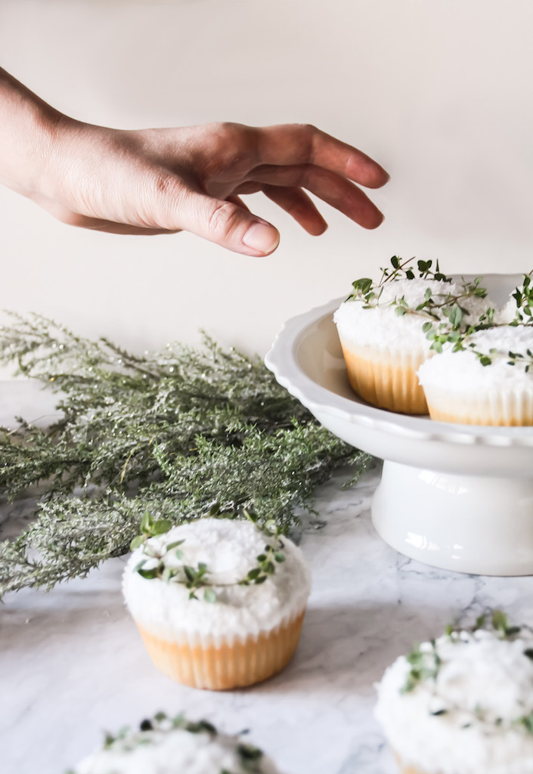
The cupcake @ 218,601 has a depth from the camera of 42.4 centimeters.
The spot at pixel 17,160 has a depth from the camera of 63.1 centimeters.
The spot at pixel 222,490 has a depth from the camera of 55.3 centimeters.
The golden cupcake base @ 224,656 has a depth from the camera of 43.2 centimeters.
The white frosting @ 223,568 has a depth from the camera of 43.3 centimeters.
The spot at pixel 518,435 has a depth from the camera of 44.4 centimeters.
